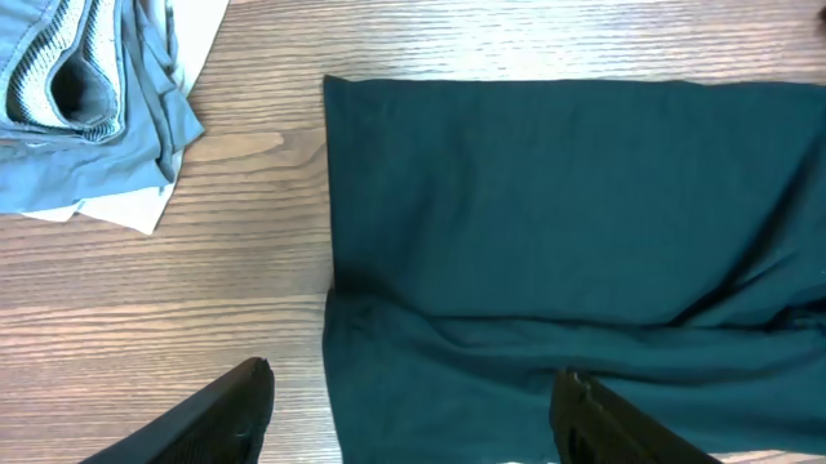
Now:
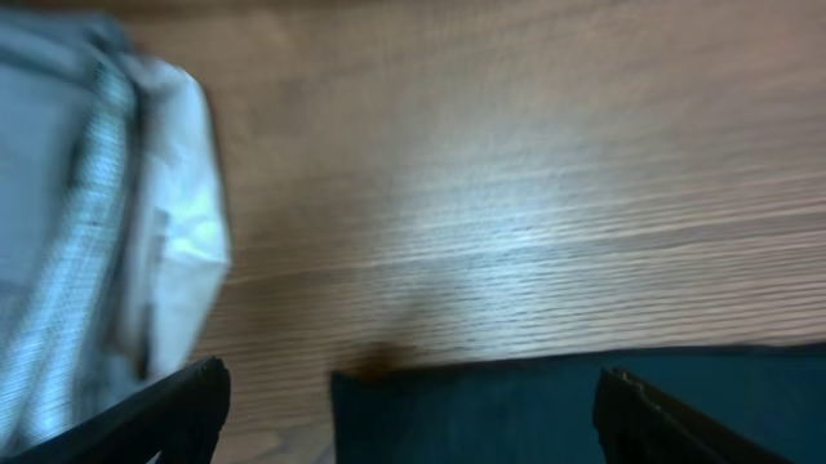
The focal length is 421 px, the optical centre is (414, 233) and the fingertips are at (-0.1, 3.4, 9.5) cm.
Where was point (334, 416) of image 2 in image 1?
[326, 117]
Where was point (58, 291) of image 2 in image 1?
out of view
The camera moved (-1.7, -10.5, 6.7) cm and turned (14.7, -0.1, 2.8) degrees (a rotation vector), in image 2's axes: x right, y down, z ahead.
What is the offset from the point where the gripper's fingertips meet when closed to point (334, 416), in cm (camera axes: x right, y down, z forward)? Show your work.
Match in image 1: (326, 117)
Lens distortion: small
With the camera's turn undone = (326, 117) rotated by (-14.7, 0.1, -2.8) degrees = (327, 232)
Parallax in y = 232 - 416 = -184 px
Pixels from centre = 232 - 233 = -1 px
Depth = (focal length * move down - pixels from centre * move ahead) / parallax = (421 * (-10.5) - (-1) * 6.7) / (-184) = (-4420.5 - (-6.7)) / (-184) = -4413.8 / (-184) = 24.0 cm
Right of the camera ≈ -4.6 cm
Down from the camera ≈ 10.6 cm
From the fingertips = (right, down, depth) - fingertips = (-4.6, 10.6, 24.0) - (-0.1, 3.4, 9.5) = (-4.5, 7.2, 14.5) cm
Would the fingertips close on that exact spot? no
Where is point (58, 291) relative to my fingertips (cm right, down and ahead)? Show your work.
Match in image 1: out of view, so can't triangulate
Estimated depth ≈ 16.1 cm
Right of the camera ≈ -13.8 cm
Down from the camera ≈ 2.3 cm
From the fingertips = (right, down, depth) - fingertips = (-13.8, 2.3, 16.1) - (-0.1, 3.4, 9.5) = (-13.7, -1.1, 6.6) cm
Would the fingertips close on that exact spot? no
